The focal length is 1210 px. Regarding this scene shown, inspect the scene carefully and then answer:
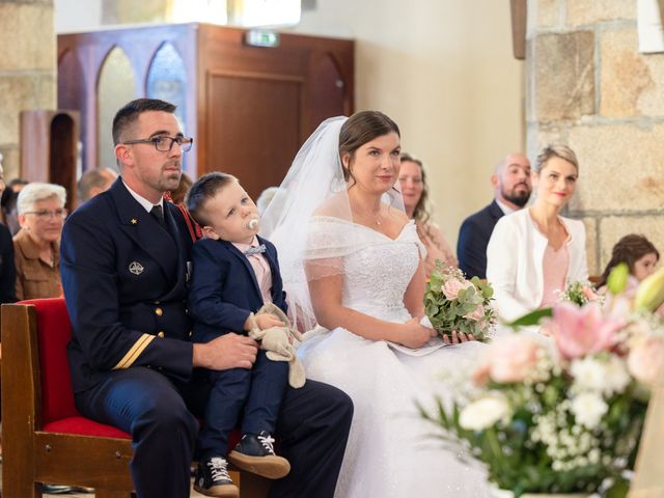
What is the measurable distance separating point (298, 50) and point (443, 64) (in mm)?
1287

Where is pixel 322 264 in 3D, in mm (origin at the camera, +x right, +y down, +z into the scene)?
(-36, 54, 4359)

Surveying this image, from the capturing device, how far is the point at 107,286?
3.67 m

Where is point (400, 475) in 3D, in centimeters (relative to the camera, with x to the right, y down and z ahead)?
(22, 72, 384)

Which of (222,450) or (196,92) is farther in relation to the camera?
(196,92)

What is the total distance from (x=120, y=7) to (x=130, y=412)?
822 centimetres

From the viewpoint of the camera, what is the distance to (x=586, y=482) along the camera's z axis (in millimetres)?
2072

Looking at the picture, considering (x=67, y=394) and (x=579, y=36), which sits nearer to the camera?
(x=67, y=394)

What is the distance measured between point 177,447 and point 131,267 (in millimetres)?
644

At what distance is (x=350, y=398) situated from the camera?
3.86 m

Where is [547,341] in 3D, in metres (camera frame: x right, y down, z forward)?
(0.73, 0.32, 4.11)

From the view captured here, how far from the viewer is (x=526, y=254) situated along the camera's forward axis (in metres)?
5.44

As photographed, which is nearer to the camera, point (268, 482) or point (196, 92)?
point (268, 482)

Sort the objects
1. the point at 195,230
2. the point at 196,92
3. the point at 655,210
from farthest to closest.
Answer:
the point at 196,92, the point at 655,210, the point at 195,230

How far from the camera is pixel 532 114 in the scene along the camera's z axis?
5.93 metres

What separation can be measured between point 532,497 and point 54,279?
3989 millimetres

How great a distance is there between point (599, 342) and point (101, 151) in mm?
8749

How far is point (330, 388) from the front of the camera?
387 centimetres

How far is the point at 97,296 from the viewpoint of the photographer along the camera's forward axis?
3.64 m

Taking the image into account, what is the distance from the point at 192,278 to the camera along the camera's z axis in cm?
388

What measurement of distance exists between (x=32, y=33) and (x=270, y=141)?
117 inches

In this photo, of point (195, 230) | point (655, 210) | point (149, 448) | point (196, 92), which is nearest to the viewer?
point (149, 448)

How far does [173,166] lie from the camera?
153 inches
